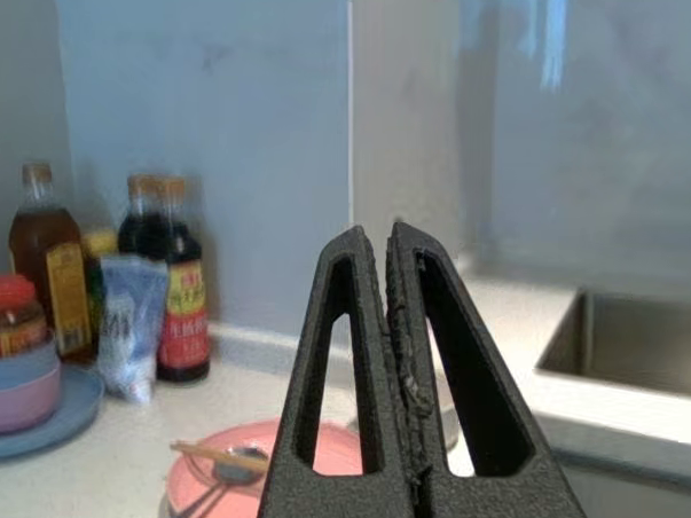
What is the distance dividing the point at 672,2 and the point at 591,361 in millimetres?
592

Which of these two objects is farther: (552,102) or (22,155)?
(552,102)

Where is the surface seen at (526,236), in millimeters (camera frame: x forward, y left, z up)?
(1424, -338, 41)

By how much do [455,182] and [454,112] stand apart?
4.38 inches

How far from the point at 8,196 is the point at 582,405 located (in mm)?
733

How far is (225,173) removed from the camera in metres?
0.906

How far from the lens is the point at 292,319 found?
92.7 cm

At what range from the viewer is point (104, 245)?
924 millimetres

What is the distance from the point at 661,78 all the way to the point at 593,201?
23.2cm

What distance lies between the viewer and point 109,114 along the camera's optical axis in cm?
95.6

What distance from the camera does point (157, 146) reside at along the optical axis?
937mm

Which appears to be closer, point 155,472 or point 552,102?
point 155,472

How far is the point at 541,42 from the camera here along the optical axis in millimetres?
1310

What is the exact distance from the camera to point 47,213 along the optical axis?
88.3 cm

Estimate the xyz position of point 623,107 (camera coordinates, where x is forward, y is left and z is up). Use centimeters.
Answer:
(128.4, -46.7, 25.6)

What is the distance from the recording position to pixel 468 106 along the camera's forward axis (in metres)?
1.200

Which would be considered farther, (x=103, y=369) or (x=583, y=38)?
(x=583, y=38)

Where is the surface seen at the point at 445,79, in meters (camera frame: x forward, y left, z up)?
(1.078, -0.140, 0.255)

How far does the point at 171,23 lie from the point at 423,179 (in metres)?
0.392

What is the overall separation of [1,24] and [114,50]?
5.18 inches

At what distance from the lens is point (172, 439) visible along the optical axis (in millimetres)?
778
